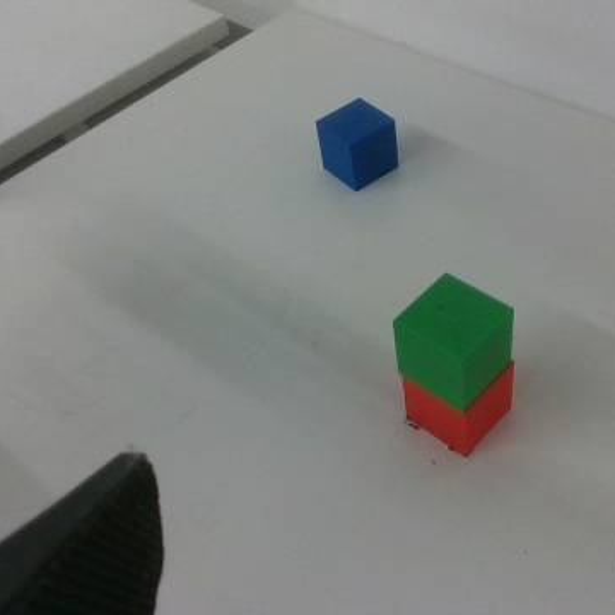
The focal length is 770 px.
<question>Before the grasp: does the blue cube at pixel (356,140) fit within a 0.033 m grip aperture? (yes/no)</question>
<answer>No.</answer>
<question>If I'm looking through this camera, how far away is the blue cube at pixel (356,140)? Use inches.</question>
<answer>25.7 in.</answer>
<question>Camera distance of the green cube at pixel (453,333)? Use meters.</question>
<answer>0.431 m.</answer>
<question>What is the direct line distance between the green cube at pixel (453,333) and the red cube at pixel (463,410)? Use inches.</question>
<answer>2.1 in.</answer>
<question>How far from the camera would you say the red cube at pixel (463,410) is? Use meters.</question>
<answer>0.455 m.</answer>
